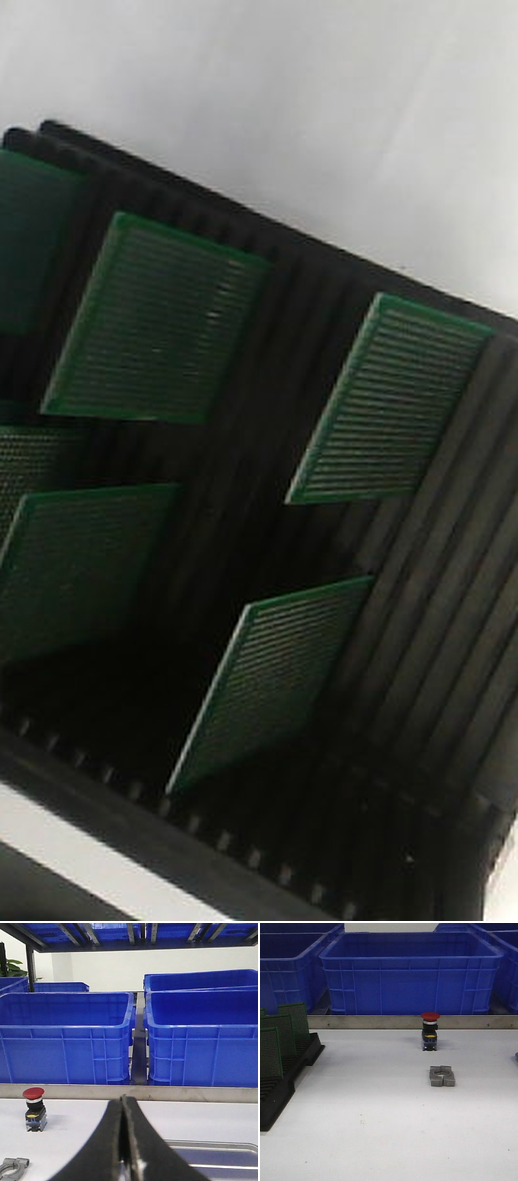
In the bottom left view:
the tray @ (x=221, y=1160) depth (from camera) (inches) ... 16.5
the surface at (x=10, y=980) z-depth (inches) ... 44.7
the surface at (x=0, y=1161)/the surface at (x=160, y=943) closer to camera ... surface at (x=0, y=1161)
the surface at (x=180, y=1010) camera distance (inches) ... 32.8
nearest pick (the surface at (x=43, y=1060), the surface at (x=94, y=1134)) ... surface at (x=94, y=1134)
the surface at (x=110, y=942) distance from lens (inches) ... 76.7
